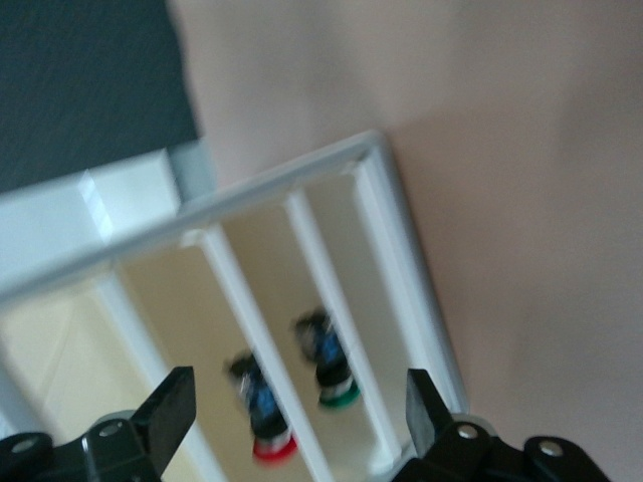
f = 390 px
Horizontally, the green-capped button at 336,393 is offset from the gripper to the right.
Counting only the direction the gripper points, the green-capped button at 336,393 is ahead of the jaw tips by one hundred fifty-eight millimetres.
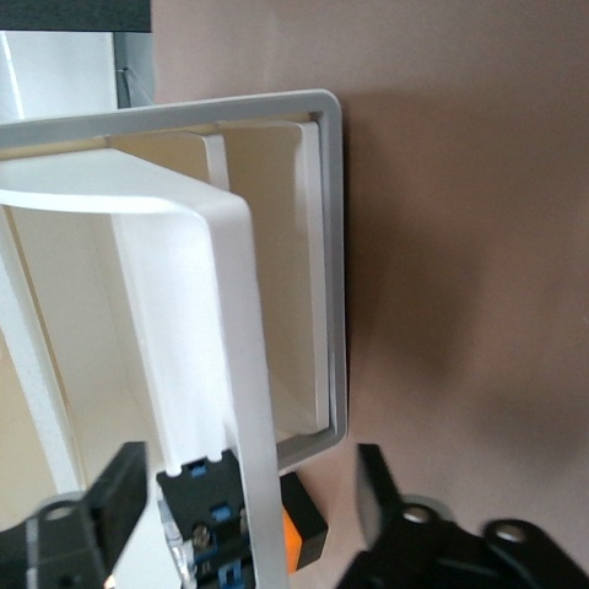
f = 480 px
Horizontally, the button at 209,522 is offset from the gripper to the left.
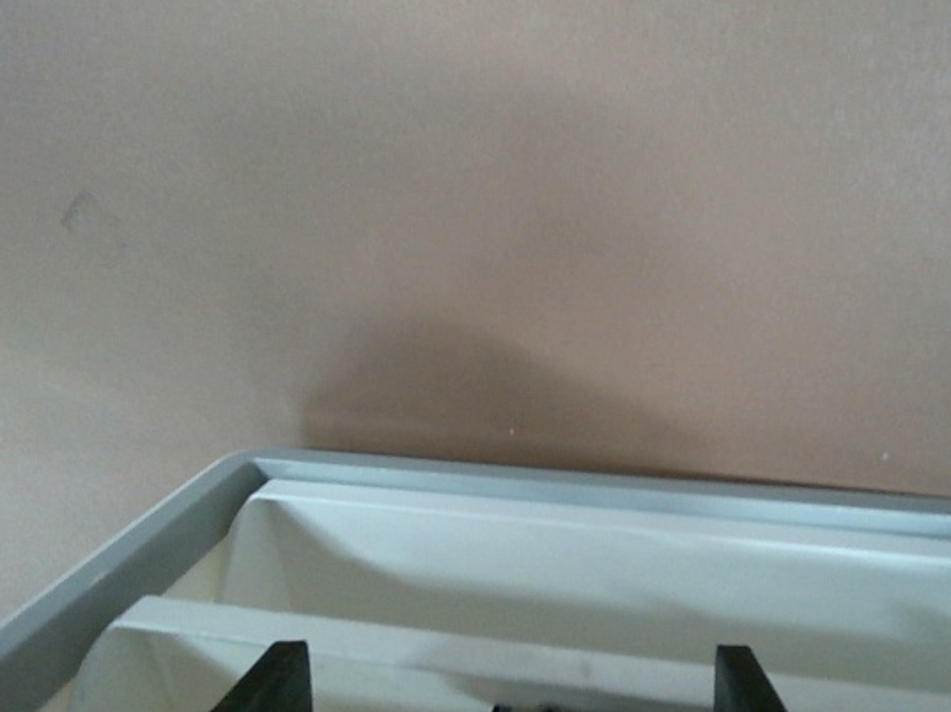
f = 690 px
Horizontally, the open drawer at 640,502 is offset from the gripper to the right.
